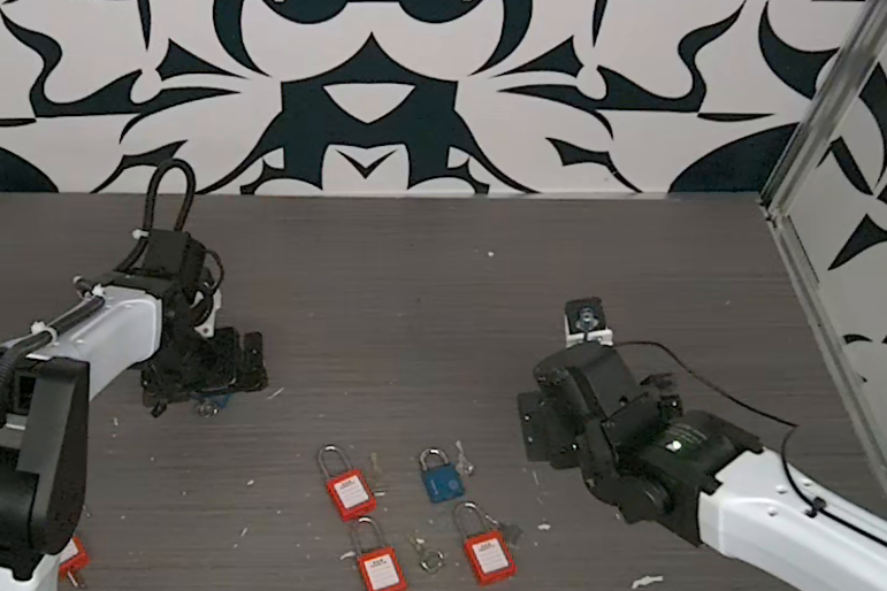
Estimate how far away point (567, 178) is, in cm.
127.7
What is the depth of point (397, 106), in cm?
117.2
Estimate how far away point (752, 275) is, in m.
1.230
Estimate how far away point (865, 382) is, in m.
1.103
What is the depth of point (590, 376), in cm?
64.1
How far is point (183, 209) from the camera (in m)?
0.953
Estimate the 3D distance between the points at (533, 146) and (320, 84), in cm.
31.8
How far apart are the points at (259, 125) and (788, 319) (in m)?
0.746
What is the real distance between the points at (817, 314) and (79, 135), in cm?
103.8
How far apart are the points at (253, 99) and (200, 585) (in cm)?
61.8
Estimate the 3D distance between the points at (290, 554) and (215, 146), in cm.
58.2
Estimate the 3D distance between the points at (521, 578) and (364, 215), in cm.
57.6
